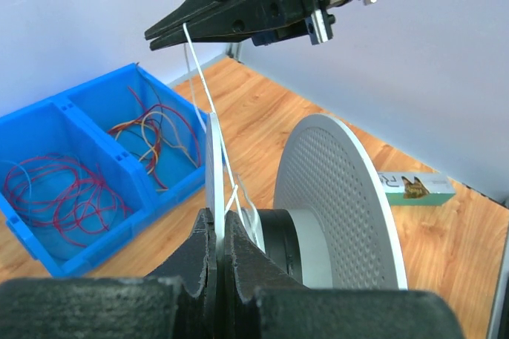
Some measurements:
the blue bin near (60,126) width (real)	304 mm
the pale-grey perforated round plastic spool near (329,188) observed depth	162 mm
